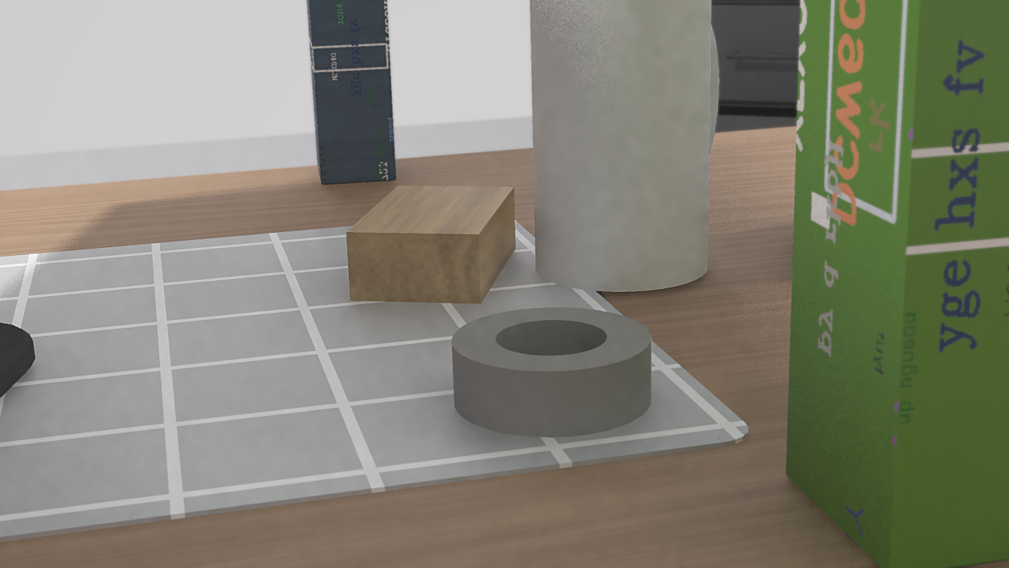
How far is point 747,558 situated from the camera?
1.040 ft

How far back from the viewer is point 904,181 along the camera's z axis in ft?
0.93

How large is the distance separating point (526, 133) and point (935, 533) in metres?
4.71

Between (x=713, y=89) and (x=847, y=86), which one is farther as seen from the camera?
(x=713, y=89)

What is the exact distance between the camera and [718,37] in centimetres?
233.4

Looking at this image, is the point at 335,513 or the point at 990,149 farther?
the point at 335,513

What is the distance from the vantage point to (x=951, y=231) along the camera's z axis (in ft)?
0.94

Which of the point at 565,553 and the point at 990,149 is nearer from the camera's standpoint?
the point at 990,149

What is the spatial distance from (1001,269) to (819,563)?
7.6cm

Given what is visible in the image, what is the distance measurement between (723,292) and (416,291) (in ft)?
0.36

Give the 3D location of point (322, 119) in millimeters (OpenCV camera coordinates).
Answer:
(-90, -81, 697)

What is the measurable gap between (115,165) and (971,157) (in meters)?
4.58

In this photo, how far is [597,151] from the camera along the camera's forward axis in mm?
499

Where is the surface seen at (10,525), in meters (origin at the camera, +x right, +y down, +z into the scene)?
(-0.119, 0.058, 0.341)

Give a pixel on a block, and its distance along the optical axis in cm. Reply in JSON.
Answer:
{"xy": [432, 244], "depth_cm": 49.9}

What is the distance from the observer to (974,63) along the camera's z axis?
0.910 feet

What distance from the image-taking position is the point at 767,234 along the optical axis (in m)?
0.59

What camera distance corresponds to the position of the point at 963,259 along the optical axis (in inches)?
11.37
